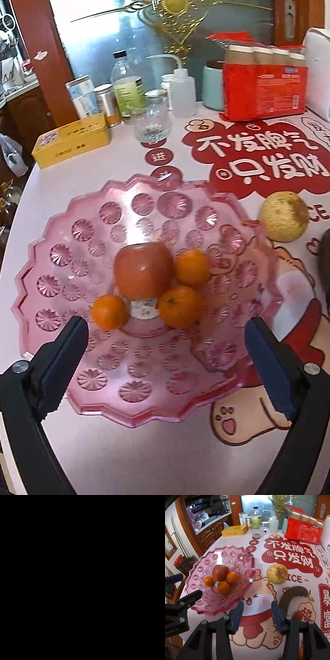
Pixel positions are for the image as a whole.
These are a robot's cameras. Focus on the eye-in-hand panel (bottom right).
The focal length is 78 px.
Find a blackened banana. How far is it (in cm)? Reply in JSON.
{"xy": [292, 596], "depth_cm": 21.4}
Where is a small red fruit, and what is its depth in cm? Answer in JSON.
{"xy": [298, 615], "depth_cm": 18.5}
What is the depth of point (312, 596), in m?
0.234
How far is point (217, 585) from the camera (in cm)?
26.7
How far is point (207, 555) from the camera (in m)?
0.281
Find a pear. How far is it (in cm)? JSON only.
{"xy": [277, 573], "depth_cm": 22.4}
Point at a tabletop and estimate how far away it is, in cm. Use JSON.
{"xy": [309, 590], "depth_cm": 24.6}
